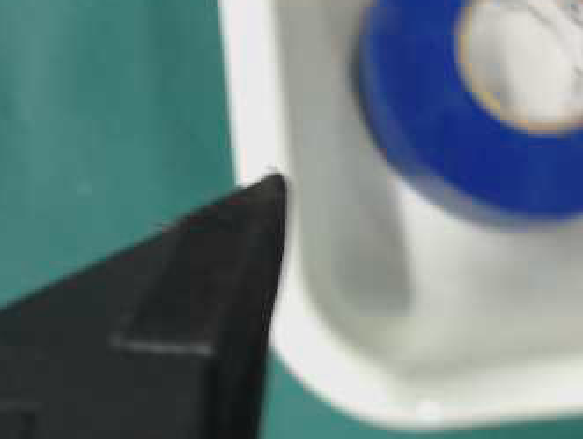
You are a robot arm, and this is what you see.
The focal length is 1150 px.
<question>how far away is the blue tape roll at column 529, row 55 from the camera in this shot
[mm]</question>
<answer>268 mm, roughly.</answer>
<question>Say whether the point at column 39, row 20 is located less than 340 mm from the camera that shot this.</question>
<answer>yes</answer>
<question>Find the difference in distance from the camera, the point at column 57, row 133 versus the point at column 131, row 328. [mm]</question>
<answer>My estimate is 154 mm.</answer>
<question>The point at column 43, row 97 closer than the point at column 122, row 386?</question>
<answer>no</answer>
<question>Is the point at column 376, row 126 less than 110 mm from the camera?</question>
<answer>no</answer>
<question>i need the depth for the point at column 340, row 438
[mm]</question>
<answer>The camera is 249 mm from the point at column 340, row 438.</answer>
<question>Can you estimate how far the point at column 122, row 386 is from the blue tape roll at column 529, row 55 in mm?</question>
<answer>I get 200 mm.</answer>
